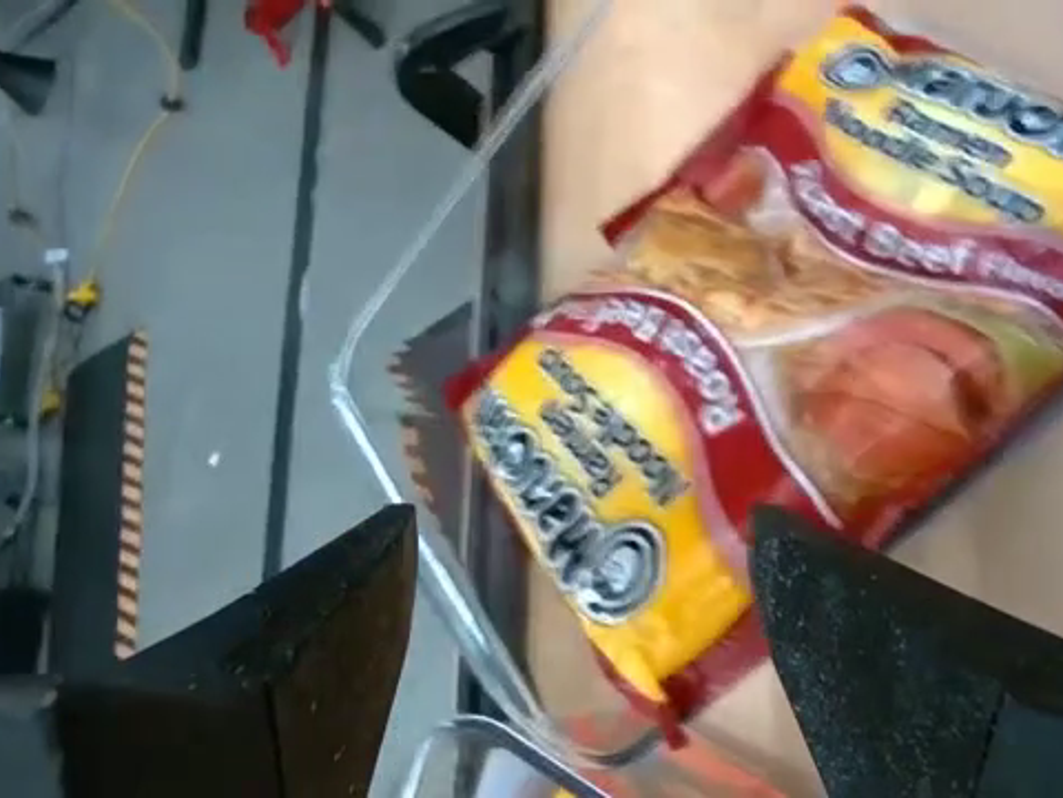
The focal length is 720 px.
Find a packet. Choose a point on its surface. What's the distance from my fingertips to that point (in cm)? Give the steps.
Where the fingertips would meet: pixel (579, 531), depth ~ 11.0 cm
Packet: pixel (909, 236), depth ~ 19.3 cm
Forward = object depth - fingertip depth = 19.3 - 11.0 = 8.3 cm
Right of the fingertips ~ 9.7 cm
Down from the fingertips ~ -6.5 cm
Total distance = sqrt(forward**2 + right**2 + down**2) = sqrt(8.3**2 + 9.7**2 + (-6.5)**2) = 14.3 cm
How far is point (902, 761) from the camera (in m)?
0.070
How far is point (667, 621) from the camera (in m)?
0.166
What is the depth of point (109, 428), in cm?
224.3
